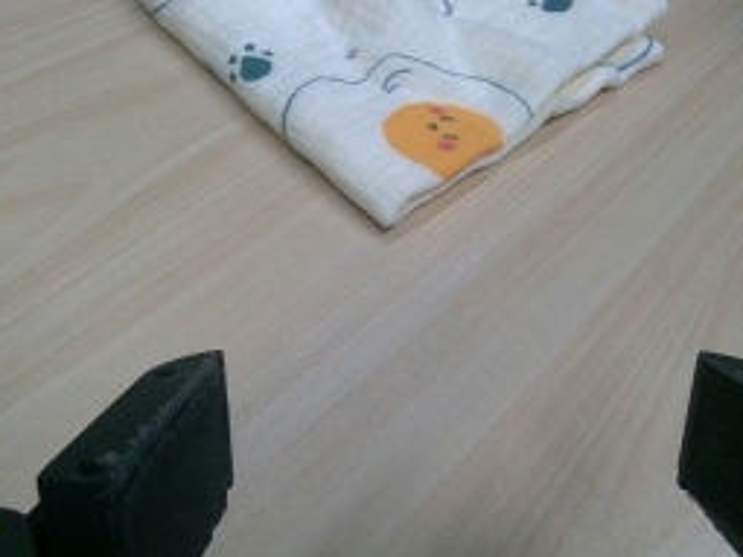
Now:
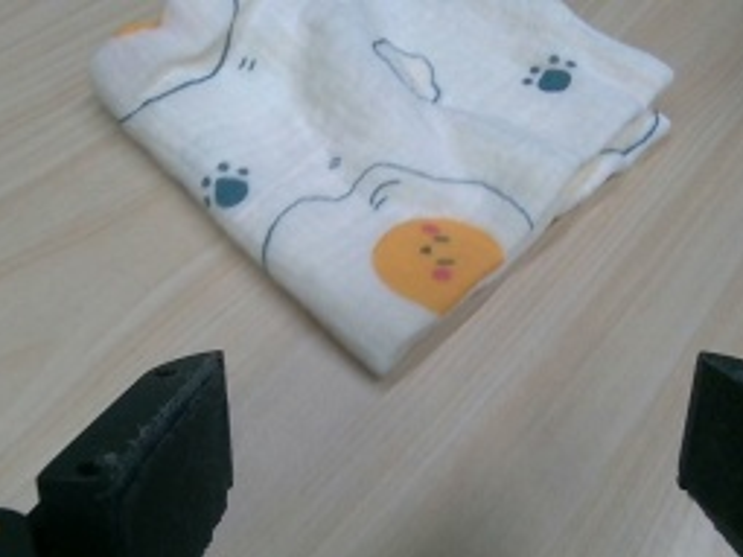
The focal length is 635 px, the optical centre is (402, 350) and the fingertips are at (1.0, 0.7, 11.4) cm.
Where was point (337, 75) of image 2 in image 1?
out of view
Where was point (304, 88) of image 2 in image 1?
out of view
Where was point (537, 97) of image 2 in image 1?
[540, 16]
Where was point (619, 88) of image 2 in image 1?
[616, 10]
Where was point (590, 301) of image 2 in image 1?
[582, 186]
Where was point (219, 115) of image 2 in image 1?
[247, 7]
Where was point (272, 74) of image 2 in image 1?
out of view
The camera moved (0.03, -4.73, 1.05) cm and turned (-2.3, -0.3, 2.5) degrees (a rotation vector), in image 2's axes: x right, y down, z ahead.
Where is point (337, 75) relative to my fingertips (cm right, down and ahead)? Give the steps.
In image 1: out of view, so can't triangulate
Estimated depth ≈ 20.0 cm
Right of the camera = (x - centre x) * depth / focal length = (337 - 402) * 20.0 / 635 = -2.0 cm
Down from the camera = (y - centre y) * depth / focal length = (75 - 350) * 20.0 / 635 = -8.7 cm
From the fingertips = (right, down, depth) - fingertips = (-2.0, -8.7, 20.0) - (1.0, 0.7, 11.4) = (-3.0, -9.4, 8.6) cm
If I closed now, would that point be between the fingertips? no
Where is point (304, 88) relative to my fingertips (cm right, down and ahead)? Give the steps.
In image 1: out of view, so can't triangulate
Estimated depth ≈ 20.1 cm
Right of the camera = (x - centre x) * depth / focal length = (304 - 402) * 20.1 / 635 = -3.1 cm
Down from the camera = (y - centre y) * depth / focal length = (88 - 350) * 20.1 / 635 = -8.3 cm
From the fingertips = (right, down, depth) - fingertips = (-3.1, -8.3, 20.1) - (1.0, 0.7, 11.4) = (-4.1, -9.0, 8.7) cm
If I closed now, would that point be between the fingertips? no
